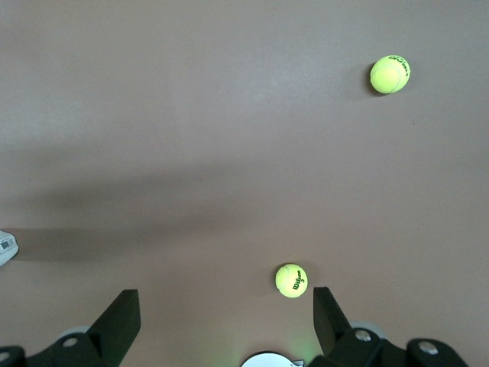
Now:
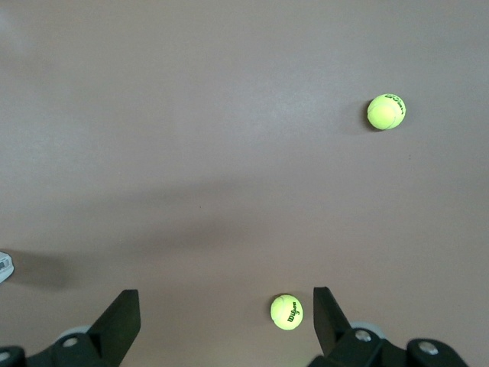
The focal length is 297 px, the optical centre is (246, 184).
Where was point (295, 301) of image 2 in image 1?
[299, 270]
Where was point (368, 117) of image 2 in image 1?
[371, 81]
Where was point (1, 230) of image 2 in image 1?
[2, 210]
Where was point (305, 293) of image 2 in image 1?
[309, 263]
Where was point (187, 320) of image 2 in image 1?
[193, 292]
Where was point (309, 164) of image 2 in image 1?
[311, 131]
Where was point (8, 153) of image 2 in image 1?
[1, 131]
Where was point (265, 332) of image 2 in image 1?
[270, 301]
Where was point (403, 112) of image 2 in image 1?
[407, 73]
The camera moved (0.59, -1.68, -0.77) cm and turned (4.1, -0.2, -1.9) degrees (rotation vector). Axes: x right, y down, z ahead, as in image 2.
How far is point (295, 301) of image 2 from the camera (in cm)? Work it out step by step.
In image 1: (299, 270)
Lens distortion: small
Corrected for the turn = (299, 270) rotated by (-4.1, 0.2, 1.9) degrees = (298, 295)
Shift in y = 295 - 301 = -6 px, too small to triangulate
Depth by eye: about 62.1 cm
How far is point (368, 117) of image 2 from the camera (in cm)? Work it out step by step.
In image 1: (371, 81)
Lens distortion: small
Corrected for the turn = (371, 81) rotated by (-4.1, 0.2, 1.9) degrees = (372, 108)
Shift in y = 108 - 117 = -9 px, too small to triangulate
Depth by eye: about 57.7 cm
